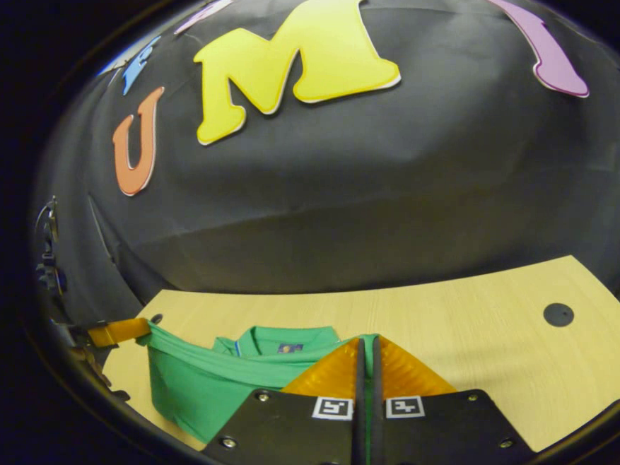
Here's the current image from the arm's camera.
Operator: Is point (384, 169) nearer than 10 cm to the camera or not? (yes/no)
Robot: no
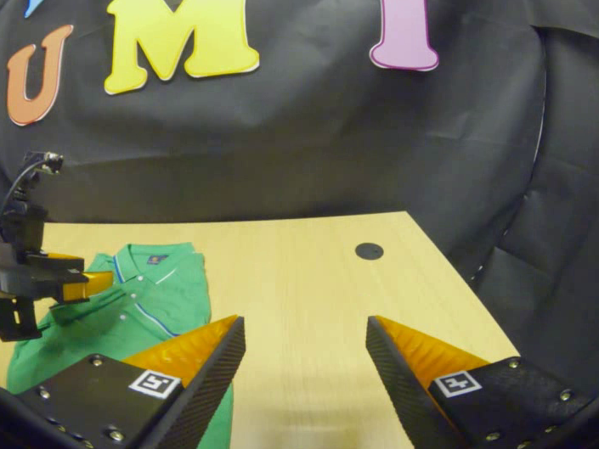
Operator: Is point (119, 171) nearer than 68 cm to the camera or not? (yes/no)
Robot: yes
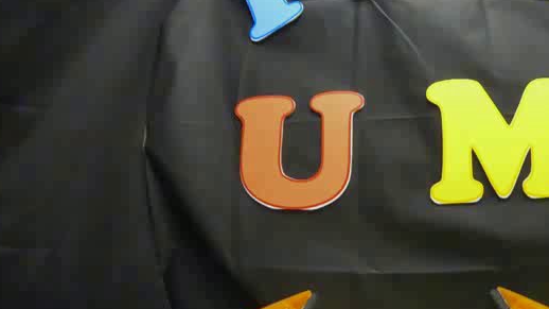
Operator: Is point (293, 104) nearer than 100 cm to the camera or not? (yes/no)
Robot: yes
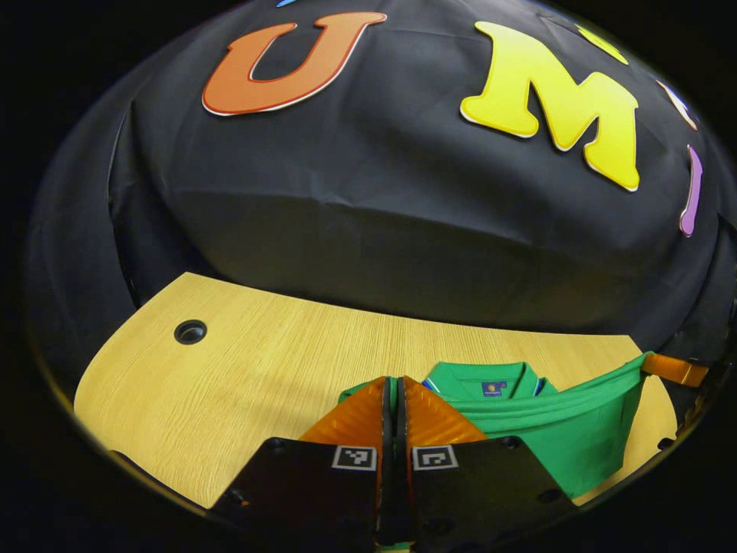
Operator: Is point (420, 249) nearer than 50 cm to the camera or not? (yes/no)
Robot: yes
